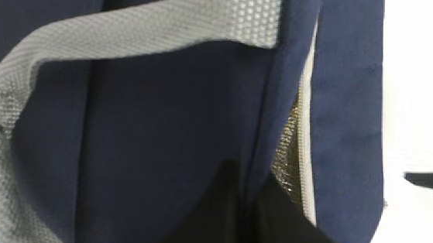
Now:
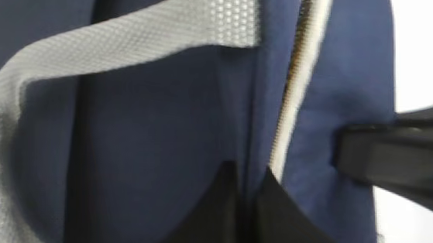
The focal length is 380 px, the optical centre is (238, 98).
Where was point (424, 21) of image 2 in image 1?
out of view
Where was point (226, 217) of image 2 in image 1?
on the gripper
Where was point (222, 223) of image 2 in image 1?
on the gripper
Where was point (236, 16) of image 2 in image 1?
moved
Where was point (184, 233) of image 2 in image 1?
on the gripper
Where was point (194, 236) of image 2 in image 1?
on the gripper
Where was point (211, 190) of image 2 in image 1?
on the gripper
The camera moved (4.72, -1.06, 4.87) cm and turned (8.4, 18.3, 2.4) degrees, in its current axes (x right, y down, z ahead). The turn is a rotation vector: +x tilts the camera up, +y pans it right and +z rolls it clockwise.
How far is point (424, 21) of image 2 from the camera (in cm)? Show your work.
Same point in image 1: out of view, so can't triangulate
Estimated depth ≈ 62.0 cm
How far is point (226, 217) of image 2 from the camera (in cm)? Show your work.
Same point in image 1: it moves with the camera, so can't triangulate
Estimated depth ≈ 8.3 cm
